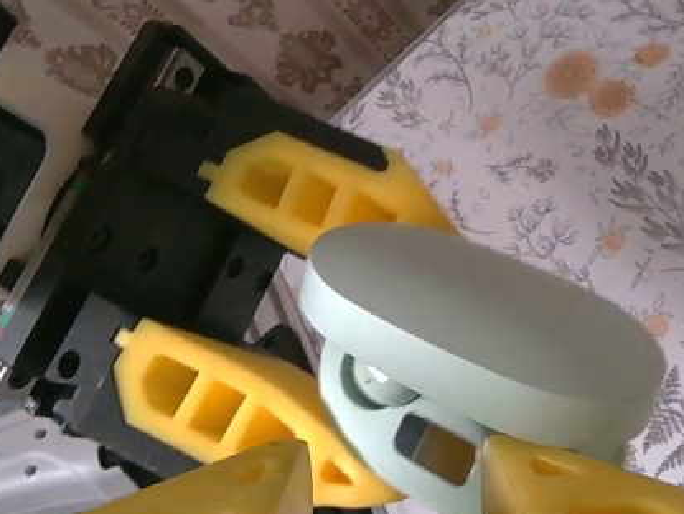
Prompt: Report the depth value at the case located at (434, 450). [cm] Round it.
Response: 11 centimetres

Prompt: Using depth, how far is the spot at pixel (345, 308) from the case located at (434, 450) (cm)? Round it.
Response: 3 centimetres

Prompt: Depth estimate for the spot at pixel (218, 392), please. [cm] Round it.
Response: 13 centimetres

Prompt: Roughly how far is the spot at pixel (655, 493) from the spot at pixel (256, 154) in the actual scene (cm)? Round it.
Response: 10 centimetres

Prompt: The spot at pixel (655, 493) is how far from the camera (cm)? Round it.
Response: 7 centimetres

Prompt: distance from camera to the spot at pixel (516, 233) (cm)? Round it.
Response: 42 centimetres

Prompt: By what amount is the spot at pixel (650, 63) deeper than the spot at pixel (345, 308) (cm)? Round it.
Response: 30 centimetres

